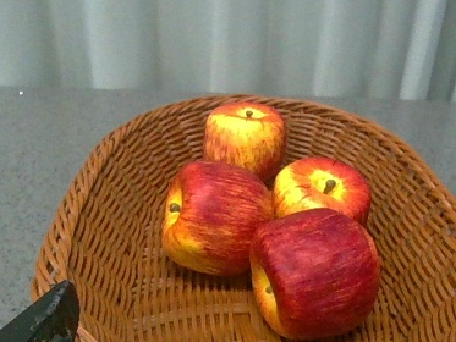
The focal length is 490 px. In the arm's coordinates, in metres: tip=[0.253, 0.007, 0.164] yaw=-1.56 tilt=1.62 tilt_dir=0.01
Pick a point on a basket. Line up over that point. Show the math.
Basket: at (122, 254)
Spot straight below the gripper: below the picture
Offset right in the picture ≈ -0.074 m
Offset up in the picture ≈ 0.183 m
Picture right, in the arm's axes = (cos(yaw), sin(yaw)) = (cos(-1.56), sin(-1.56)) = (0.011, -1.000)
Picture up, in the arm's axes = (-sin(yaw), cos(yaw)) = (1.000, 0.011)
Move = offset right × picture right + offset up × picture up = -0.074 × (0.011, -1.000) + 0.183 × (1.000, 0.011) = (0.182, 0.076) m
Target = tip + move = (0.253, 0.007) + (0.182, 0.076) = (0.435, 0.083) m
Distance to move = √(0.182² + 0.076²) = 0.197 m
Lined up before moving (within 0.02 m)? 0.197 ≥ 0.02, so no
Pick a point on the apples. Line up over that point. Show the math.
Apples: at (316, 271)
Spot straight below the gripper: below the picture
Offset right in the picture ≈ 0.035 m
Offset up in the picture ≈ 0.110 m
Picture right, in the arm's axes = (cos(yaw), sin(yaw)) = (cos(-1.56), sin(-1.56)) = (0.011, -1.000)
Picture up, in the arm's axes = (-sin(yaw), cos(yaw)) = (1.000, 0.011)
Move = offset right × picture right + offset up × picture up = 0.035 × (0.011, -1.000) + 0.110 × (1.000, 0.011) = (0.110, -0.034) m
Target = tip + move = (0.253, 0.007) + (0.110, -0.034) = (0.363, -0.027) m
Distance to move = √(0.110² + (-0.034)²) = 0.115 m
Lined up before moving (within 0.02 m)? 0.115 ≥ 0.02, so no
